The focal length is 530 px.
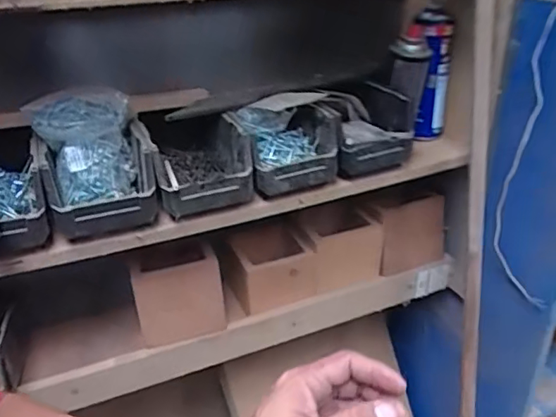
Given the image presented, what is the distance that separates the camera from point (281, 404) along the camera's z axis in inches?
13.46

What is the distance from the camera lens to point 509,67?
30.88 inches

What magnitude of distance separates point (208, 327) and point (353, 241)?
0.295 m

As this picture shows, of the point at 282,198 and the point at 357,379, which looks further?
the point at 282,198

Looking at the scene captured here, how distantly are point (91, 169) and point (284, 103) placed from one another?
0.284m

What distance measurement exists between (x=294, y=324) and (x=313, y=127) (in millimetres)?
345

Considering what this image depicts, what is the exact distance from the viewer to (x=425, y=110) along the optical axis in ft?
2.953

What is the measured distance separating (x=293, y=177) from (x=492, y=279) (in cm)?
37.9

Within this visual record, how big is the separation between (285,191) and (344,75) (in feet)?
0.794

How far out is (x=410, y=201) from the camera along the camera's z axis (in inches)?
38.14

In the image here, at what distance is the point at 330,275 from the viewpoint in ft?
3.019

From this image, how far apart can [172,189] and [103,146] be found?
0.125m

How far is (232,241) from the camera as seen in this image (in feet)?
3.246

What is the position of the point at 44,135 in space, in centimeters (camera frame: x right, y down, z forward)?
(-31.1, -9.7, 70.6)

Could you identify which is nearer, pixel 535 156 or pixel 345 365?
pixel 345 365

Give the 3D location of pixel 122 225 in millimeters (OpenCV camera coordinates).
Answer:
(-204, 22, 696)

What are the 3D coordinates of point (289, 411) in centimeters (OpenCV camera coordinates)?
(0.8, 13.0, 33.8)

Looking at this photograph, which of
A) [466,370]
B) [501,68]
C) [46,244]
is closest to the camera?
[46,244]

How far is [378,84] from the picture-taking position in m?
0.851

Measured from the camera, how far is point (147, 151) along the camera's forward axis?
71.1 centimetres

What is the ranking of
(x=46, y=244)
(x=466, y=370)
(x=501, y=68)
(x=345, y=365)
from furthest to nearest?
(x=466, y=370), (x=501, y=68), (x=46, y=244), (x=345, y=365)

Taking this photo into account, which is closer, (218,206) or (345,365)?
(345,365)

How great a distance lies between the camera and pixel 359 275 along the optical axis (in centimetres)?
95.4
